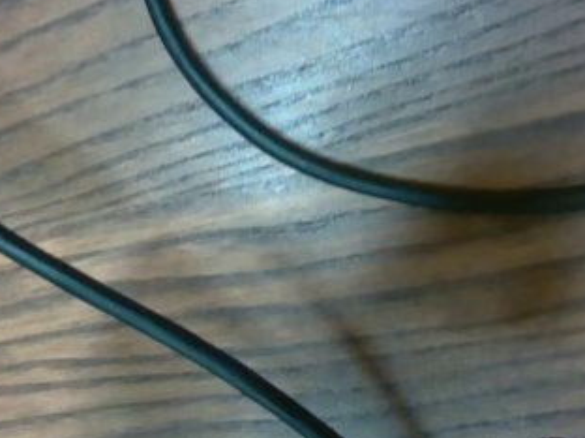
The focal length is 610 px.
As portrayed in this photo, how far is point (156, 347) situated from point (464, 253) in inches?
2.84

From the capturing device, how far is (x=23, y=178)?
0.140m

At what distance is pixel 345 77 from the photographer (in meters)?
0.126

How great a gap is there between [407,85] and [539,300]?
0.051 metres

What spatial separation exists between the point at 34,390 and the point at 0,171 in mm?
56

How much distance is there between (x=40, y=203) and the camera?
0.140m

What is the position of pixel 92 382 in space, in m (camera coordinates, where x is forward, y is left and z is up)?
(0.145, 0.049, -0.041)

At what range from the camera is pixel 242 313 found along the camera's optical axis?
13.7 cm

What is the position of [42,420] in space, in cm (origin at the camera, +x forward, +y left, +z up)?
(14.9, 6.4, -5.2)

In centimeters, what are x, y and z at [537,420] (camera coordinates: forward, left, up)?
(13.1, -5.1, -4.2)

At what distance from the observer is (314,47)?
0.126 m

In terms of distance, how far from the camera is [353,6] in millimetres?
124

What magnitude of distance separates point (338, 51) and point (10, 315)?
10.1 cm

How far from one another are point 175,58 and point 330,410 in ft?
0.278

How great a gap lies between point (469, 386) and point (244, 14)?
3.60 inches

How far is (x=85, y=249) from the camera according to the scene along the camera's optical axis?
0.140 metres

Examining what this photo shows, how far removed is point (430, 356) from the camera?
13.2cm

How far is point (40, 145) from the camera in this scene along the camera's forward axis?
0.452 ft
